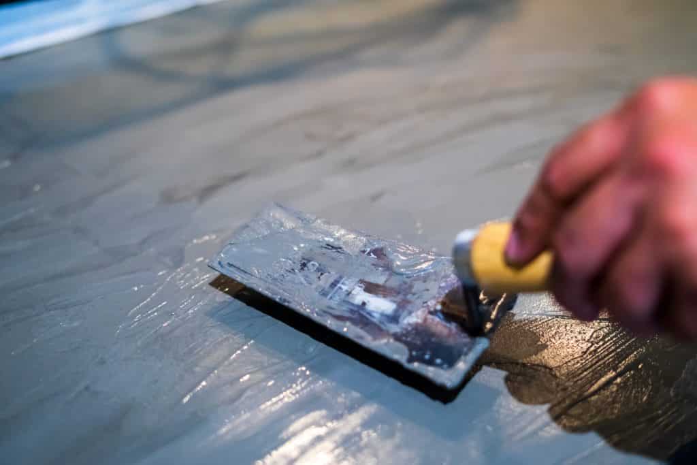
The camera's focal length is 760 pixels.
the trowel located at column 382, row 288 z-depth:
19.3 inches
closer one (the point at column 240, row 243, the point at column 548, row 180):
the point at column 548, row 180
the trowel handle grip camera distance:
15.6 inches
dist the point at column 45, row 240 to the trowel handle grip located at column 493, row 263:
15.0 inches
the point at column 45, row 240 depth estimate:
23.9 inches
